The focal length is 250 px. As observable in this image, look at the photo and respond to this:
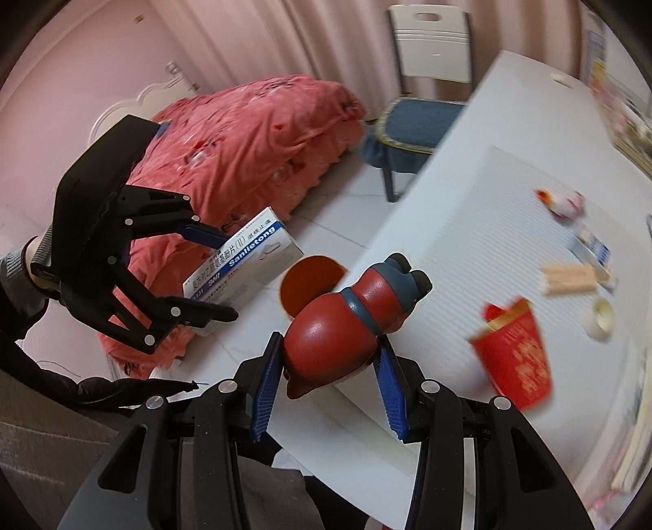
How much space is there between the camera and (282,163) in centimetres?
102.2

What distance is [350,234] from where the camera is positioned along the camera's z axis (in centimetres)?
117.7

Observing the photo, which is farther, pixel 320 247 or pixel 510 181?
pixel 320 247

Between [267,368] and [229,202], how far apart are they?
980 millimetres

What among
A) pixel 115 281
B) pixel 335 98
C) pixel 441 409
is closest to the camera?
pixel 441 409

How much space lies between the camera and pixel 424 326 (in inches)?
9.17

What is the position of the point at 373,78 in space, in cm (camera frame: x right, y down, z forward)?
(30.6, -123.2, 117.5)

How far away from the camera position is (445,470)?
44 millimetres

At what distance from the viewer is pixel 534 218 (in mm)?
231

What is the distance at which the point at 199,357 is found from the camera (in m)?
1.155

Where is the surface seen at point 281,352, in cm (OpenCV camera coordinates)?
(-1.9, 3.5, 11.0)

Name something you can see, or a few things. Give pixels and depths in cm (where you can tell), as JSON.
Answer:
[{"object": "orange bin", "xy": [314, 285], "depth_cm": 93.2}, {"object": "tape roll", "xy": [601, 317]}, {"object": "wooden block", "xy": [571, 278]}, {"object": "red paper cup", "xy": [514, 351], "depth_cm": 14.2}]

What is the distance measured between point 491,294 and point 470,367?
0.079m

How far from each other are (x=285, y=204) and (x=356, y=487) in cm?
119.8

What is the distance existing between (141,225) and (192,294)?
7.6 centimetres

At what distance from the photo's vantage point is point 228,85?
6.071 feet

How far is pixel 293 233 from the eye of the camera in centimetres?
128.6

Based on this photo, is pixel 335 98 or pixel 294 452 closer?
pixel 294 452
